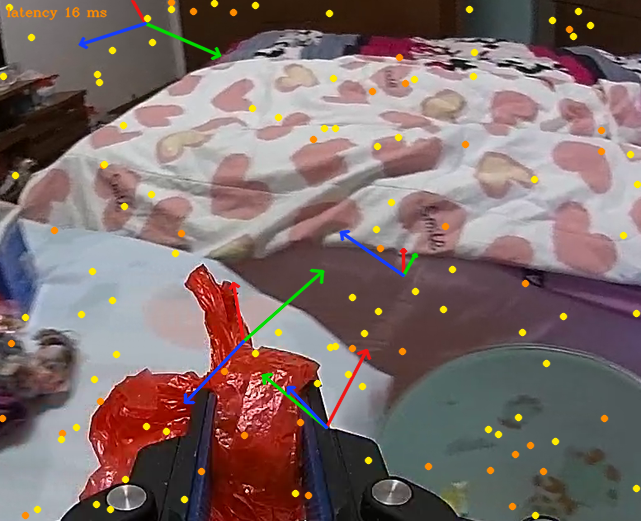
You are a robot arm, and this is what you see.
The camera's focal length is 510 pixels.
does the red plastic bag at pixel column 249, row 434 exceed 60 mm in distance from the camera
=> Yes
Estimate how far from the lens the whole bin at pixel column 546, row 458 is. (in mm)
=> 356 mm
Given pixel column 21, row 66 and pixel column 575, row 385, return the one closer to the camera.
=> Pixel column 575, row 385
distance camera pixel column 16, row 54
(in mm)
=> 2296 mm
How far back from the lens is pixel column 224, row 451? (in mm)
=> 100 mm
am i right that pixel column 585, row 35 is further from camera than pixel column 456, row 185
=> Yes
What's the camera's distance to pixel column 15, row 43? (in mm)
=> 2278 mm
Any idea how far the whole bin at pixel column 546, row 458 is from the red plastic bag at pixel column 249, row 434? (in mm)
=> 342 mm
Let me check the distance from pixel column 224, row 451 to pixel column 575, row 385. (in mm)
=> 307 mm
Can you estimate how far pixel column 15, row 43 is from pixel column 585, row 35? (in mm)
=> 3355 mm
